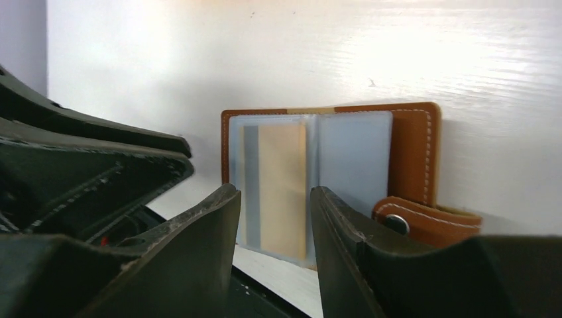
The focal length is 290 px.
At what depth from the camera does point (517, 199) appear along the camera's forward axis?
123mm

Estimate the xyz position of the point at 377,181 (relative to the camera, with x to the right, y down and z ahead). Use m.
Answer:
(0.045, 0.011, 0.130)

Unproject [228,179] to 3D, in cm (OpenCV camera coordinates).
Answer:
(-3.7, 1.6, 21.3)

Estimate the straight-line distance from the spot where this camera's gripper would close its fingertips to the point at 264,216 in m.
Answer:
0.048

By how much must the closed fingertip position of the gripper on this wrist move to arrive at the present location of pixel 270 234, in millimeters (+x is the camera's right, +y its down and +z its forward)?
(-3, 33, 41)

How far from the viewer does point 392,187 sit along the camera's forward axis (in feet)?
0.424

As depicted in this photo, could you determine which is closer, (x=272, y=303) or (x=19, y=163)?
(x=19, y=163)

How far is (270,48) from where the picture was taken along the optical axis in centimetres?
19.7

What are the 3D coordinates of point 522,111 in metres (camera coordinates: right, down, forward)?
(0.104, -0.020, 0.120)

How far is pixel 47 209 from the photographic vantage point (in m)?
0.140

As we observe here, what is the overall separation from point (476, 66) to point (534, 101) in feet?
0.088

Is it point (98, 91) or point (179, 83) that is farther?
point (98, 91)

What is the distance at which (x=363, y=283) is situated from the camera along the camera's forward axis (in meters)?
0.063

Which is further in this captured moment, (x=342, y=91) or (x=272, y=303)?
(x=272, y=303)

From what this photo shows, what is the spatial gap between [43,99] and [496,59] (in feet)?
0.784

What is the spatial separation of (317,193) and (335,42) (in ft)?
0.307

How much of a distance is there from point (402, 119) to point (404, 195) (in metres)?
0.033

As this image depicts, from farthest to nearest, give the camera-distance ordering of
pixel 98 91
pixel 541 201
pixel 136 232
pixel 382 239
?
pixel 98 91
pixel 136 232
pixel 541 201
pixel 382 239

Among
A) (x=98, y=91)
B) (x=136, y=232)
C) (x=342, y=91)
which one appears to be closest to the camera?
(x=342, y=91)

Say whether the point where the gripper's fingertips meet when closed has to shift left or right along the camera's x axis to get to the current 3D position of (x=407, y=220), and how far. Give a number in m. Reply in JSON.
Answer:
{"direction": "right", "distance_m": 0.054}

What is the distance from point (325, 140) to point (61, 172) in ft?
0.436

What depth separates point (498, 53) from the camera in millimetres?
123

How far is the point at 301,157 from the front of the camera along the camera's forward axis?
165 millimetres

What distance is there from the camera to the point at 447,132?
0.137m

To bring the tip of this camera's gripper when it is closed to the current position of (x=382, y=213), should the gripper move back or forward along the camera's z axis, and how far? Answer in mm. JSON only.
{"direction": "back", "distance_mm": 31}

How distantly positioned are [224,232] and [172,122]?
0.190m

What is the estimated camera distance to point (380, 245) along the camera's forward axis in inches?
2.84
